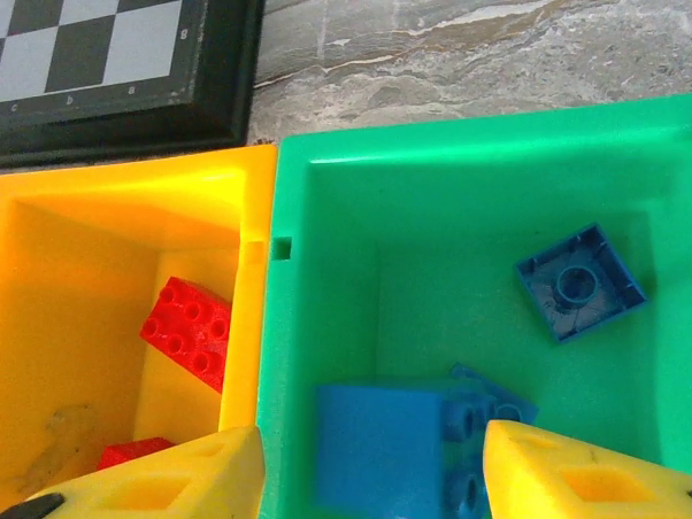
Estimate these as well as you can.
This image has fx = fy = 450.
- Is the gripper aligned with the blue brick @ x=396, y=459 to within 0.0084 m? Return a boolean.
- false
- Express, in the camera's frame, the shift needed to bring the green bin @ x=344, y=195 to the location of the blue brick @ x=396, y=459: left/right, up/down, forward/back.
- right: 0.015 m / down: 0.073 m / back: 0.030 m
